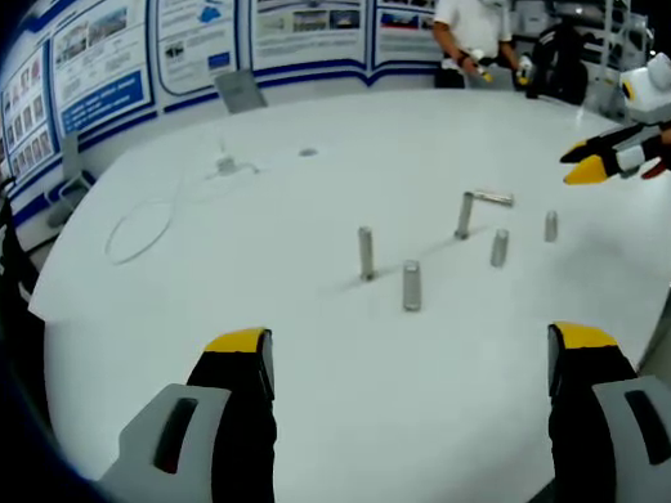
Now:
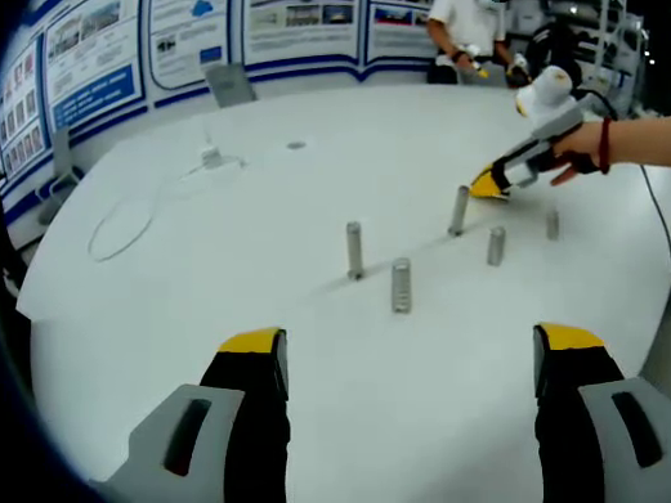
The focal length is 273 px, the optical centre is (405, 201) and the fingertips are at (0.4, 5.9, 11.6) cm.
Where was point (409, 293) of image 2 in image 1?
[419, 293]
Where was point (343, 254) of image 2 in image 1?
[355, 256]
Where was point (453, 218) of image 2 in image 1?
[459, 221]
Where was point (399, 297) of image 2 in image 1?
[410, 297]
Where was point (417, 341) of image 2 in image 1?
[426, 338]
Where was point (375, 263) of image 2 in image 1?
[386, 264]
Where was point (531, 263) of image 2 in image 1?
[534, 264]
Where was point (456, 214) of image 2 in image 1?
[462, 218]
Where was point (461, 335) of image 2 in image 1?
[468, 332]
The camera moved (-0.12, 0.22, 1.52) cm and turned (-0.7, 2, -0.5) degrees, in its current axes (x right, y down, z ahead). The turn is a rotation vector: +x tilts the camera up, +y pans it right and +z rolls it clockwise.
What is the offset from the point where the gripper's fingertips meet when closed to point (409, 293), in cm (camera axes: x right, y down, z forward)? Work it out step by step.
Match in image 1: (419, 293)
Lens distortion: small
Without the rotation = (419, 293) rotated by (0.7, -2, 0.5) degrees = (409, 289)
Shift in y = 289 - 293 = -4 px, too small to triangulate
Depth ≈ 23.0 cm
Right of the camera ≈ 0.4 cm
Down from the camera ≈ 8.0 cm
From the fingertips = (right, down, depth) - fingertips = (0.4, 8.0, 23.0) - (0.4, 5.9, 11.6) = (0.0, 2.1, 11.4) cm
Between the fingers? no
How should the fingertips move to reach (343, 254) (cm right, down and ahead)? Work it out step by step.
Match in image 1: (355, 256)
Lens distortion: small
Without the rotation = (355, 256) rotated by (0.7, -2, 0.5) degrees = (345, 252)
Shift in x = 345 - 343 = 2 px, too small to triangulate
Depth ≈ 26.7 cm
Right of the camera ≈ -6.2 cm
Down from the camera ≈ 5.3 cm
From the fingertips = (right, down, depth) - fingertips = (-6.2, 5.3, 26.7) - (0.4, 5.9, 11.6) = (-6.6, -0.6, 15.1) cm
Between the fingers? no
